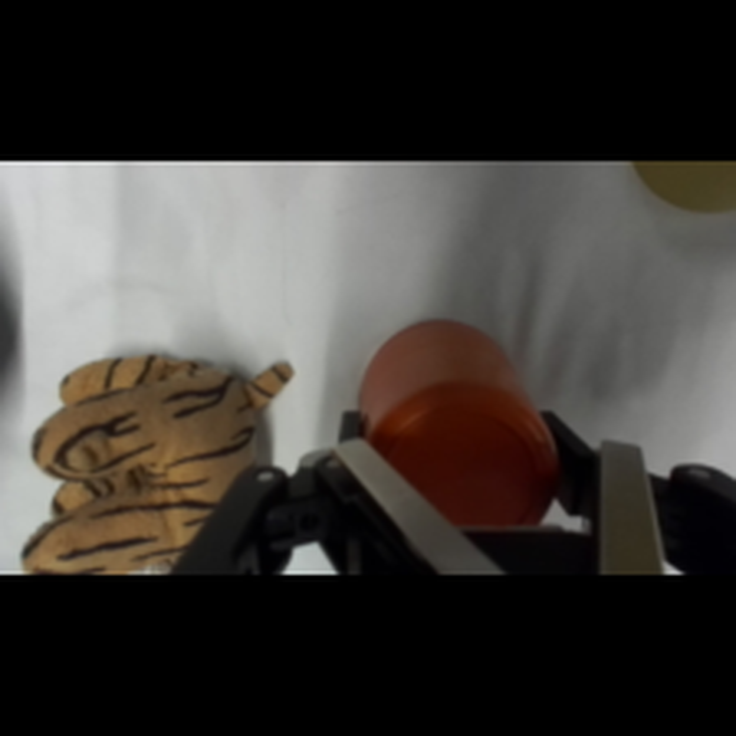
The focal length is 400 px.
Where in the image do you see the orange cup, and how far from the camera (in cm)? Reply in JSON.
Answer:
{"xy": [458, 432], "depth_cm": 12.0}

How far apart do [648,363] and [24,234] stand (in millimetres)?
301

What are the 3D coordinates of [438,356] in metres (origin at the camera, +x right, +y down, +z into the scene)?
(0.024, -0.006, 0.141)

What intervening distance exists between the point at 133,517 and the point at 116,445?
3.1 cm

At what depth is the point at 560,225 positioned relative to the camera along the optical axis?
0.565 feet

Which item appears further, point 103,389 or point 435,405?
point 103,389

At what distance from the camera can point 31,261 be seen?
0.196 m

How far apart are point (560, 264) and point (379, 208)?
3.29 inches

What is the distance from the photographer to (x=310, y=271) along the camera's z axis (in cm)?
18.5

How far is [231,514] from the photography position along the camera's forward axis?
3.60 inches

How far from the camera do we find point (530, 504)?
0.125m

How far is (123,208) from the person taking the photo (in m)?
0.187

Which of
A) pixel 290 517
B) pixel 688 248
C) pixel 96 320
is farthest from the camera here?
pixel 96 320

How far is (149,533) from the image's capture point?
0.479ft

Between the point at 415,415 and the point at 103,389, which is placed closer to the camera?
the point at 415,415

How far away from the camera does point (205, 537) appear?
8.4 cm

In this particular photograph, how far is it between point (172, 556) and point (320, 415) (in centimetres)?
8.5

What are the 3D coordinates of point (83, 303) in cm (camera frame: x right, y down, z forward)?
(-14.2, -3.5, 19.8)

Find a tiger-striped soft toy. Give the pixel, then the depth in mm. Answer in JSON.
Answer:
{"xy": [139, 461], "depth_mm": 141}
